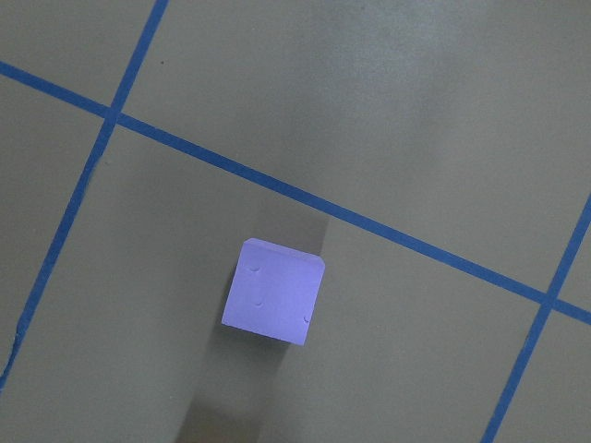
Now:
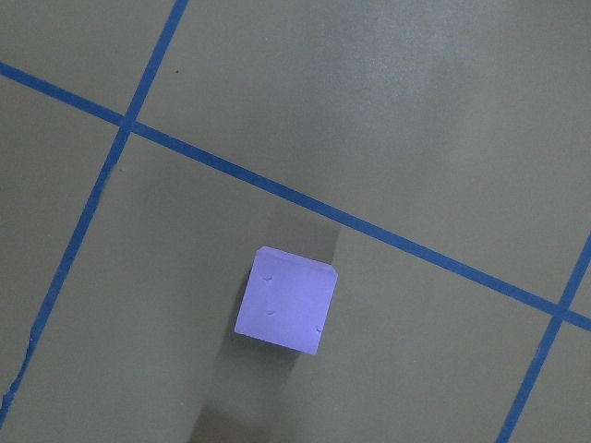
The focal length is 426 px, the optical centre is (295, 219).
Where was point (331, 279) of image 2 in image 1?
[319, 270]
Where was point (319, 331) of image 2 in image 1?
[307, 322]
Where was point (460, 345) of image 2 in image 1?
[449, 335]
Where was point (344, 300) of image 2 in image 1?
[334, 291]
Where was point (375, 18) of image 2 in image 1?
[362, 8]
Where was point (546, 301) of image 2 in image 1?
[534, 290]
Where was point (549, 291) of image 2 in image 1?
[538, 280]
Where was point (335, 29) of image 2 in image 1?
[322, 18]
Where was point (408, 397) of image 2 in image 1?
[398, 387]
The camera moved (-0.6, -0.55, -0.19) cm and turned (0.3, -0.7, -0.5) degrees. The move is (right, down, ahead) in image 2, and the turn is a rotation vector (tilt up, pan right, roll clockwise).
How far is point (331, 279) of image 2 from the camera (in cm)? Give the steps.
Match in image 1: (319, 270)
Lens distortion: small
Corrected for the turn = (319, 270) rotated by (-0.3, 0.7, 0.5) degrees = (324, 273)
Shift in x = 324 − 331 = -7 px, too small to triangulate
Depth by eye ≈ 31.6 cm
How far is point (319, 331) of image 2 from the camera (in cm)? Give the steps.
Match in image 1: (307, 322)
Lens distortion: small
Corrected for the turn = (307, 322) rotated by (-0.3, 0.7, 0.5) degrees = (311, 325)
Shift in x = 311 − 319 = -8 px, too small to triangulate
Depth by eye ≈ 31.3 cm
